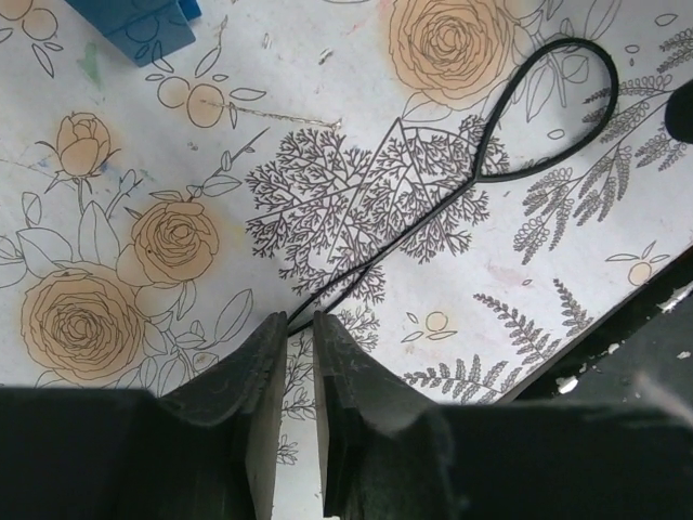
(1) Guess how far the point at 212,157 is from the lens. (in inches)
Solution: The depth is 5.5 inches.
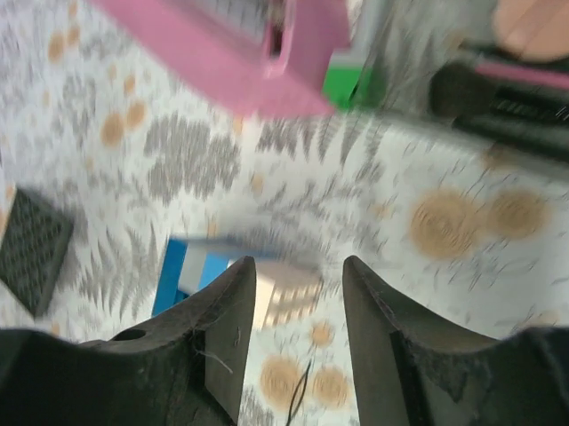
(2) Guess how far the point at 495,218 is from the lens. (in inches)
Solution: The depth is 9.0 inches.
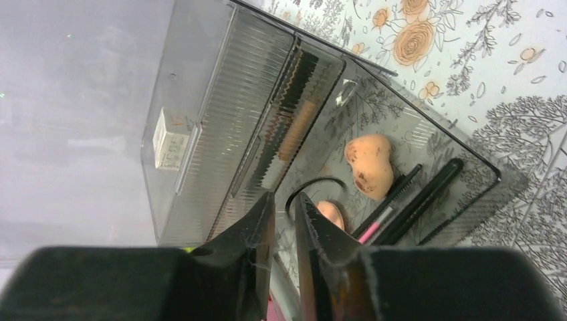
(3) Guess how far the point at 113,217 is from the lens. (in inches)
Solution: The depth is 21.4 inches.
